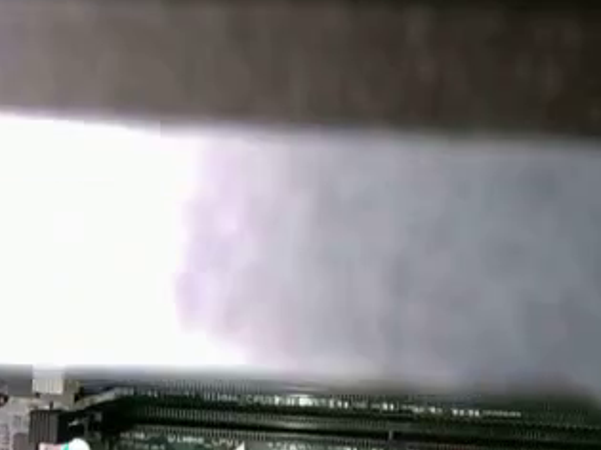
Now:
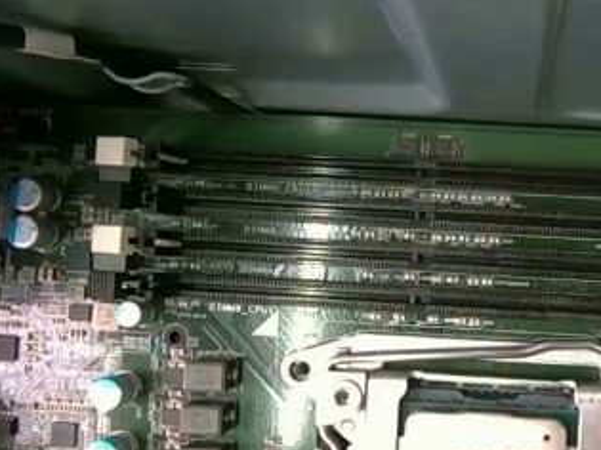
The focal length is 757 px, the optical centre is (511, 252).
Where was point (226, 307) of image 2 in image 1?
[187, 439]
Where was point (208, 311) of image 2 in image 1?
[168, 443]
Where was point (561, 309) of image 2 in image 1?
[555, 445]
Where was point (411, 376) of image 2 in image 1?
out of view
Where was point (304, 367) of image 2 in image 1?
out of view
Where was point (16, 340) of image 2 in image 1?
out of view
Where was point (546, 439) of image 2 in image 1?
out of view
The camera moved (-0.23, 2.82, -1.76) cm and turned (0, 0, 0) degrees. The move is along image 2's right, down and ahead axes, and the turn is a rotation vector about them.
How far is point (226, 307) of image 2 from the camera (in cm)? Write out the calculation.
Same point in image 1: (187, 439)
Lens distortion: small
With the camera's turn undone = (187, 439) rotated by (0, 0, 0) degrees = (187, 439)
Disparity in y = 439 − 307 = 132 px
Pixels from centre = 439 − 252 = 187 px
Depth = (focal length × move down − pixels from centre × move ahead) ÷ disparity = (757 × 2.82 − 187 × (-1.76)) ÷ 132 = (2134.74 − (-329.12)) ÷ 132 = 2463.86 ÷ 132 = 18.7 cm
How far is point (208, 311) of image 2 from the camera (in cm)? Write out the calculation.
Same point in image 1: (168, 443)
Lens distortion: small
With the camera's turn undone = (168, 443) rotated by (0, 0, 0) degrees = (168, 443)
Disparity in y = 443 − 311 = 132 px
Pixels from centre = 443 − 252 = 191 px
Depth = (focal length × move down − pixels from centre × move ahead) ÷ disparity = (757 × 2.82 − 191 × (-1.76)) ÷ 132 = (2134.74 − (-336.16)) ÷ 132 = 2470.9 ÷ 132 = 18.7 cm
